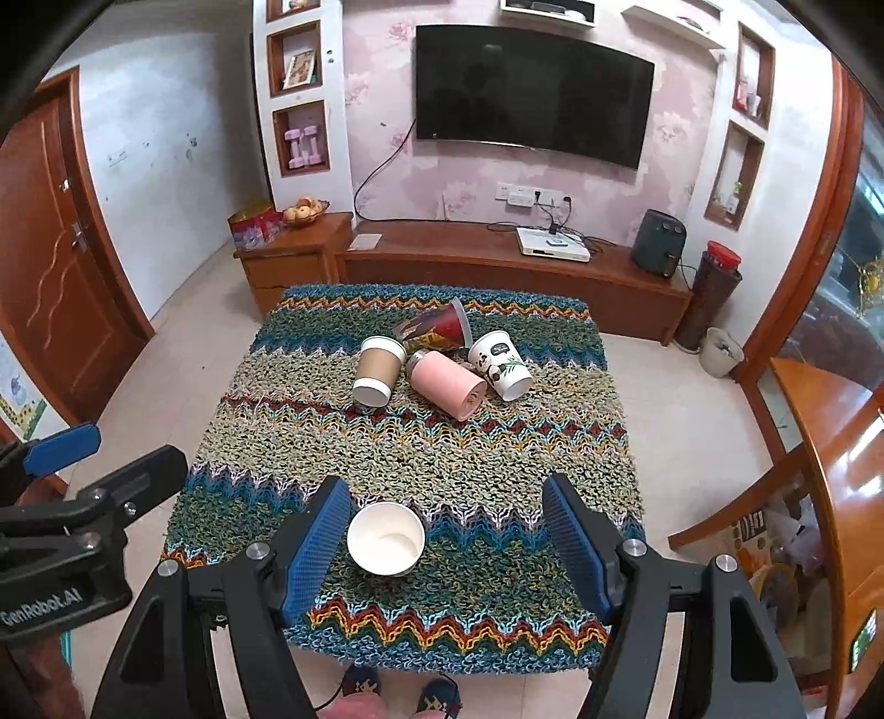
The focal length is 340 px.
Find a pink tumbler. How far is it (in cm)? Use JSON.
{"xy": [446, 382], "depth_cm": 44.7}
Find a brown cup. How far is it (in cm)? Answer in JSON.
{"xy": [377, 370], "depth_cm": 45.7}
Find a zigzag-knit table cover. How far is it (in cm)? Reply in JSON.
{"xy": [497, 442], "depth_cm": 45.5}
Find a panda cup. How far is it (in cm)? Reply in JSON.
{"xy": [500, 364], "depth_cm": 46.9}
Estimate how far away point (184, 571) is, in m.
0.059
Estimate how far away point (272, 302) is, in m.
1.494
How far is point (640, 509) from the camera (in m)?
0.383
